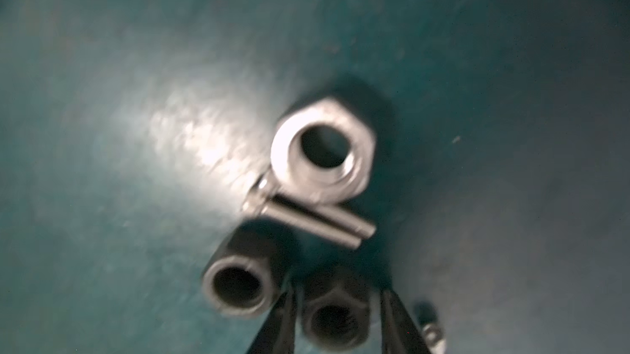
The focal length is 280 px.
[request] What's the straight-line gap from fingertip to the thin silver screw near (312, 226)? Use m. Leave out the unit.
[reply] 0.031
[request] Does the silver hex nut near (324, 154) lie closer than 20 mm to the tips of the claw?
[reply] Nope
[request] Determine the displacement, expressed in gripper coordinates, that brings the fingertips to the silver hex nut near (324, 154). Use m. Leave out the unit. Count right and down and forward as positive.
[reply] (-0.002, -0.049, 0.011)
